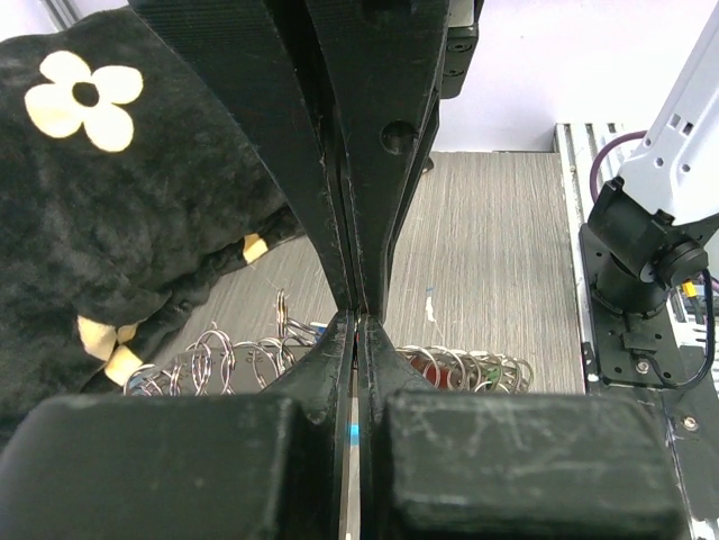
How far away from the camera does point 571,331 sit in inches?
17.49

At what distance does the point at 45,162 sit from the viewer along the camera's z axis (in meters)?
0.380

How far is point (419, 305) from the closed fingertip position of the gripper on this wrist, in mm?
348

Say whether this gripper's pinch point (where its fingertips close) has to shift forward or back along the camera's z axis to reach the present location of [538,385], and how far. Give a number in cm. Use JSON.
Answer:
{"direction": "forward", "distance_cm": 26.4}

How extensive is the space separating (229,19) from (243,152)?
427 millimetres

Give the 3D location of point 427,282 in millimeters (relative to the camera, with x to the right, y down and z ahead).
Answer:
(78, 13, 508)

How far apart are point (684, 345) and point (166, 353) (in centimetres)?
53.4

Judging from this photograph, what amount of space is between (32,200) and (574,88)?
66.3cm

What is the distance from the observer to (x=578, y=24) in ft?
1.813

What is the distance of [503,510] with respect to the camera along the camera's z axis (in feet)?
0.097

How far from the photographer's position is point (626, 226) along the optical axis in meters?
0.356

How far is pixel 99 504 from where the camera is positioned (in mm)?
29

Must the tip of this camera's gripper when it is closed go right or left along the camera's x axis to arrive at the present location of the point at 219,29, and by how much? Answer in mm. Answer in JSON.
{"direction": "left", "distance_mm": 21}

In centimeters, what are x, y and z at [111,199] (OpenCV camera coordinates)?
(-23.1, -6.7, 40.7)

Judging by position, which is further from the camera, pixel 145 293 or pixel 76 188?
pixel 145 293

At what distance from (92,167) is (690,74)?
47.2cm

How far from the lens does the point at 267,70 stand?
0.082 meters

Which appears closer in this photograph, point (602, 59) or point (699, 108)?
point (699, 108)

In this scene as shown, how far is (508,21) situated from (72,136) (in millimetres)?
522

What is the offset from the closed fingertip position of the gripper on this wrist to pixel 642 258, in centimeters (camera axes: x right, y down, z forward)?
(22.9, -2.8, 20.1)

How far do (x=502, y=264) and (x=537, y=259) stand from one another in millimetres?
40

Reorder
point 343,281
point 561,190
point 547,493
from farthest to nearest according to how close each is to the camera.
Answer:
point 561,190
point 343,281
point 547,493

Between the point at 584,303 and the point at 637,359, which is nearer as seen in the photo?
the point at 637,359

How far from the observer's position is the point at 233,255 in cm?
55.0

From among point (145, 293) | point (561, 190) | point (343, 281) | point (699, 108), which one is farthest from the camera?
point (561, 190)

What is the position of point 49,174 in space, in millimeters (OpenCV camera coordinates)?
(-271, -85, 381)

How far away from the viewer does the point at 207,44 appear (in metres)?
0.076
